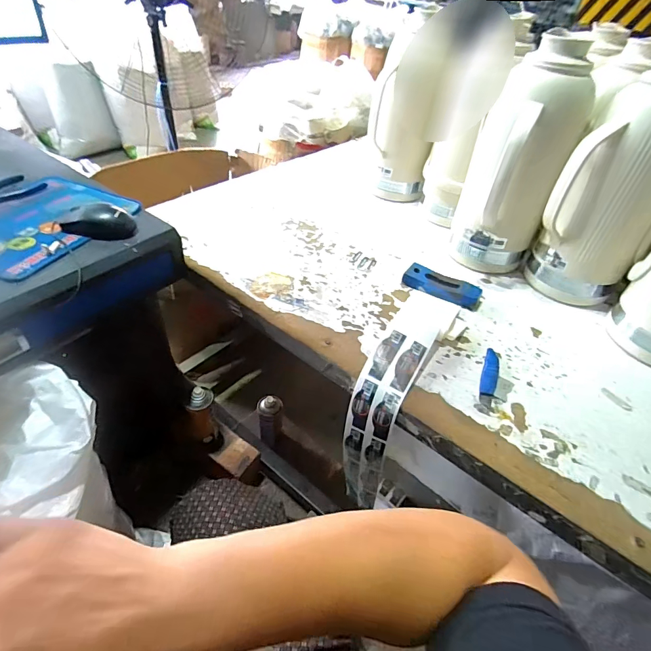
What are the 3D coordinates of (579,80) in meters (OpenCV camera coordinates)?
(0.370, -0.357, 0.569)

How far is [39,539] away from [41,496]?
1.241 ft

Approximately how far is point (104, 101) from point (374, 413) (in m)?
2.60

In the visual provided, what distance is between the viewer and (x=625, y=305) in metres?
0.64

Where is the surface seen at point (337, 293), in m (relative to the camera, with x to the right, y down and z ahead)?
(0.021, -0.056, 0.687)

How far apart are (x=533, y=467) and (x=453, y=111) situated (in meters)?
0.71

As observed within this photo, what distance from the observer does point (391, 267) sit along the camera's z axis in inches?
30.06

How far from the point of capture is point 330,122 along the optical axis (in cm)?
160.4

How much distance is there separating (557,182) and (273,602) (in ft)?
2.22

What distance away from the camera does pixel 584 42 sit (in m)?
0.58

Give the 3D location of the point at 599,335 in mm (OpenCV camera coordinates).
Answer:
(457, 17, 653)

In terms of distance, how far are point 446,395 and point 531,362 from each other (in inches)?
6.49

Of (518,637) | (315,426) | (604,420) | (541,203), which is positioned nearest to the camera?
(518,637)

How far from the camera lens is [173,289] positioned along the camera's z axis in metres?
1.06

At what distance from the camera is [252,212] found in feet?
2.87

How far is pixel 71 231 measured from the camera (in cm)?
61.9

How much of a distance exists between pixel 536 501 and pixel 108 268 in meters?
0.65

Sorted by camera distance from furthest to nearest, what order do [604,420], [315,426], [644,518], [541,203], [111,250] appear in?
1. [315,426]
2. [541,203]
3. [111,250]
4. [604,420]
5. [644,518]

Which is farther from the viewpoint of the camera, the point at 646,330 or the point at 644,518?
the point at 646,330

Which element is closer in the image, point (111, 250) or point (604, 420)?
point (604, 420)

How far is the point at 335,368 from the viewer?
1.942 ft

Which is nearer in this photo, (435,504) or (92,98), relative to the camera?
(435,504)

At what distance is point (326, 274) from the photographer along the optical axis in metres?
0.73
